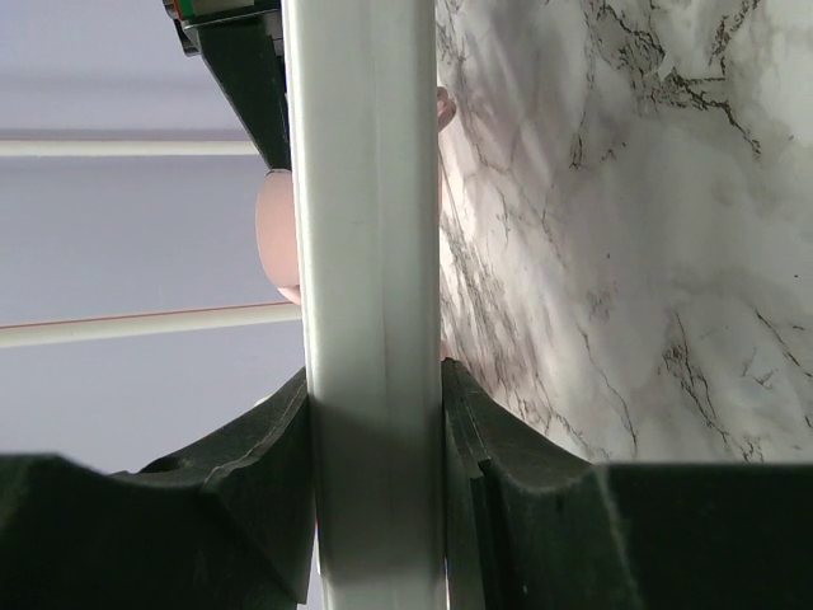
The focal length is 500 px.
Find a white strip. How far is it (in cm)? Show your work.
Location: (362, 92)
Edge pixels: (304, 306), (438, 303)
Span in pixels = sqrt((438 - 304)^2 + (306 - 303)^2) = 134 px
True span: about 2.9 cm
Distance from the camera = focal length * true span / span in pixels = 500 * 2.9 / 134 = 10.8 cm
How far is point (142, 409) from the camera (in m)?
0.678
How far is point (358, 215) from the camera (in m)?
0.103
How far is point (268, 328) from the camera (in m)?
0.763
